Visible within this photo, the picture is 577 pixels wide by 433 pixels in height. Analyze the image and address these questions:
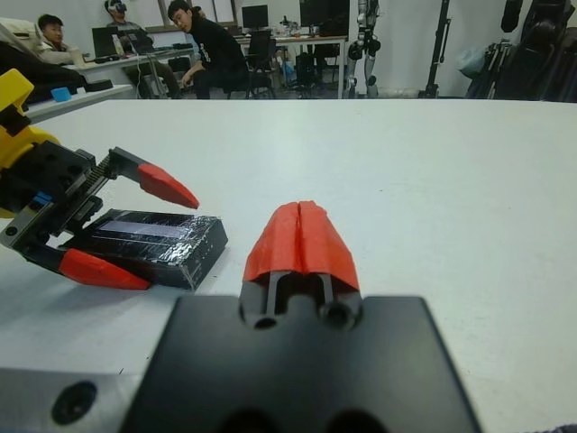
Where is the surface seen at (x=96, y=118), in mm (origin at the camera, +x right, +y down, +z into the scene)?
(-502, -288, 668)

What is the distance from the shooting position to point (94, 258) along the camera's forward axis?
180 mm

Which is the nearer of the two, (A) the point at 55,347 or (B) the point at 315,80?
(A) the point at 55,347

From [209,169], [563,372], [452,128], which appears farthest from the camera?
[452,128]

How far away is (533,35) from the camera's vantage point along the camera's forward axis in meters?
1.07

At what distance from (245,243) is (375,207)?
0.433 ft

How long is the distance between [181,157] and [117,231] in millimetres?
233

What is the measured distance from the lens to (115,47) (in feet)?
6.96

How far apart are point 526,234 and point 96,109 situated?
1024 millimetres

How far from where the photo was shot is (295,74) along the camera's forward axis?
3.19 m

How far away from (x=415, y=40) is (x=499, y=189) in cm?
303.3

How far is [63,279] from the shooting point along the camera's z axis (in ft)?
0.67

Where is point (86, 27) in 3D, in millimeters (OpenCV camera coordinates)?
(-1868, -1823, 2299)

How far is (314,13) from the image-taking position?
101.87 inches

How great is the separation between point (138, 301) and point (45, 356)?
0.05 meters

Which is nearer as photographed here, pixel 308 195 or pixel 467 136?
pixel 308 195

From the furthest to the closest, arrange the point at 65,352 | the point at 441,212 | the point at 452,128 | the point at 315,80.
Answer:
the point at 315,80 > the point at 452,128 > the point at 441,212 > the point at 65,352

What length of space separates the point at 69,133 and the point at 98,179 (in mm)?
521

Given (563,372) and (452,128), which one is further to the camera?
(452,128)

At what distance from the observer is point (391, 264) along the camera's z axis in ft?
0.65

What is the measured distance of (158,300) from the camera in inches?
7.13

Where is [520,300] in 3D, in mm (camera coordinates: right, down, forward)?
(141, 42, 168)

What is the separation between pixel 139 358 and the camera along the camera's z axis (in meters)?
0.15
